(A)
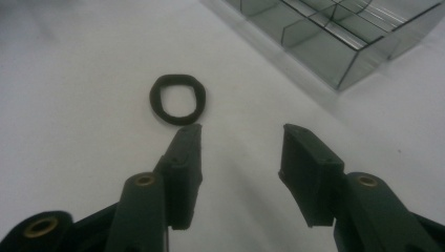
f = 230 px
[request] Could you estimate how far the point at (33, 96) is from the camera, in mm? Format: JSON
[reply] {"estimate_mm": 186}
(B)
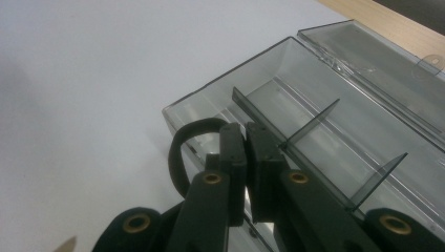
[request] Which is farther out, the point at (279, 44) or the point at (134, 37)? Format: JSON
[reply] {"estimate": "point at (134, 37)"}
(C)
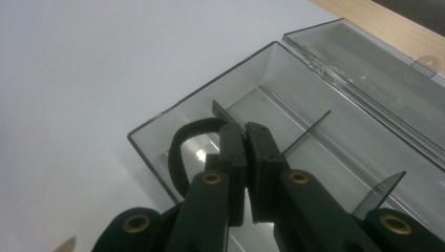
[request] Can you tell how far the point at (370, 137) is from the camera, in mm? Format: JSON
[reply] {"estimate_mm": 178}
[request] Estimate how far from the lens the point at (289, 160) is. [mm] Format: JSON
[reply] {"estimate_mm": 167}
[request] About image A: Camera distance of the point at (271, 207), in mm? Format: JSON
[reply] {"estimate_mm": 136}
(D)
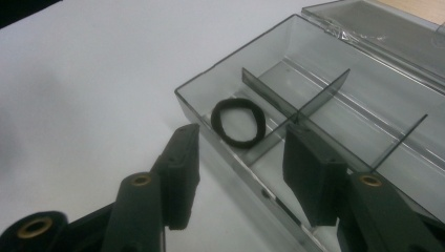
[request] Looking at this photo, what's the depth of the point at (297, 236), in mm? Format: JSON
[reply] {"estimate_mm": 125}
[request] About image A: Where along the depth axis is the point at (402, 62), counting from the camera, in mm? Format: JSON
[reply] {"estimate_mm": 193}
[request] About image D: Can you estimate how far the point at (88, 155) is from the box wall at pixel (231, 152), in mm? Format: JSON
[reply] {"estimate_mm": 132}
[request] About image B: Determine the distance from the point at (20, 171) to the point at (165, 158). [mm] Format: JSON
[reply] {"estimate_mm": 111}
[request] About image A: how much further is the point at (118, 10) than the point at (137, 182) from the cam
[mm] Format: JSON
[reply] {"estimate_mm": 181}
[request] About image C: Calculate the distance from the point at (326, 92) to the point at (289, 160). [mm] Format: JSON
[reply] {"estimate_mm": 56}
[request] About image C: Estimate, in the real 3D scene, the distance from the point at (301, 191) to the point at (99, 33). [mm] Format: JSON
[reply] {"estimate_mm": 247}
